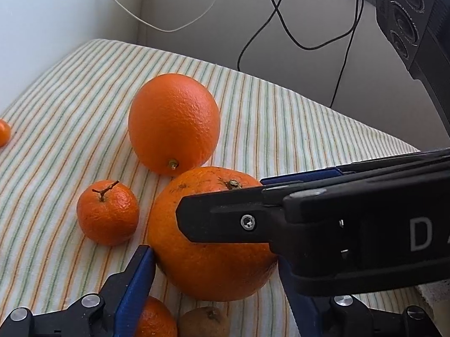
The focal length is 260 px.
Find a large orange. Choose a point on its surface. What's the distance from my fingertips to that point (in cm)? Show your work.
Where the fingertips would meet: pixel (216, 250), depth ≈ 13.1 cm
Large orange: pixel (174, 115), depth ≈ 15.1 cm
Ahead = object depth - fingertip depth = 15.1 - 13.1 = 2.0 cm
Right of the fingertips ≈ -2.5 cm
Down from the fingertips ≈ -7.5 cm
Straight-line distance = √(ahead² + right² + down²) = √(2.0² + (-2.5)² + (-7.5)²) = 8.2 cm
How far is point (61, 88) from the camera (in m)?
0.21
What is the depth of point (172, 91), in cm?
15.5
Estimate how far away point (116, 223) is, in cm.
13.1
